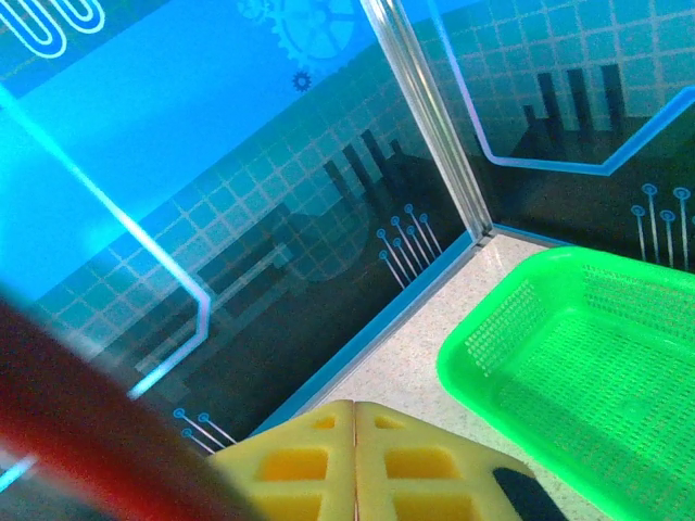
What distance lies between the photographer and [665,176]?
51.2 cm

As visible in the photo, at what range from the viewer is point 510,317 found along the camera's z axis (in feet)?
1.933

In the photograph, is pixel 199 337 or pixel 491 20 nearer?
pixel 491 20

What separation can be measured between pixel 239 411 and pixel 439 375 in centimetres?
39.5

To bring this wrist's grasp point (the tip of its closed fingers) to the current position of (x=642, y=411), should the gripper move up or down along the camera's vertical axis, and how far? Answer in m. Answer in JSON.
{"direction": "down", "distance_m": 0.129}

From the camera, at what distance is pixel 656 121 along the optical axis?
0.477m

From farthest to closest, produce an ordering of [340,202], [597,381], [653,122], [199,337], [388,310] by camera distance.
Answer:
[388,310]
[340,202]
[199,337]
[597,381]
[653,122]

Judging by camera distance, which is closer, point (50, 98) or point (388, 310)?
point (50, 98)

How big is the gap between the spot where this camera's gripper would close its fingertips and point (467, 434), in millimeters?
524

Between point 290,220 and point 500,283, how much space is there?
0.338m

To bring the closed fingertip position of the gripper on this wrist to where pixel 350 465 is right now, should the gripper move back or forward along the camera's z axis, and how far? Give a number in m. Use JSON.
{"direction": "back", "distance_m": 0.029}

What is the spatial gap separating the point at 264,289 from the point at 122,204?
0.810ft

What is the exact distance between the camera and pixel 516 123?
0.642 m

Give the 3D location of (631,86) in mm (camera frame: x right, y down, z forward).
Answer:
(317, -201, 473)

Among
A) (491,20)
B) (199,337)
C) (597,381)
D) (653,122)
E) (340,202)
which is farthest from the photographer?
(340,202)

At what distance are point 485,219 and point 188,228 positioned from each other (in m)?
0.574

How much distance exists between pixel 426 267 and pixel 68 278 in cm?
61.3

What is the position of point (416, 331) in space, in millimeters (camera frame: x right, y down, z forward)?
(117, 116, 741)

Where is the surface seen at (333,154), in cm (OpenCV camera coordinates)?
(-2.5, -18.1, 70.0)

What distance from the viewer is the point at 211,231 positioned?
2.099ft

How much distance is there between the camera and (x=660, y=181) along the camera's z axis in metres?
0.522

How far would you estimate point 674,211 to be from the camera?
53.3cm

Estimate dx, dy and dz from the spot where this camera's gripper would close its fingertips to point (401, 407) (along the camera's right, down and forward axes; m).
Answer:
(0.077, 0.180, 0.547)

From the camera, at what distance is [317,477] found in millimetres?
70

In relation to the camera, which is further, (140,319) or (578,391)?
(140,319)

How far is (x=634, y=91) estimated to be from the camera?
473 millimetres

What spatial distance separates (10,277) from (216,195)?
27.9cm
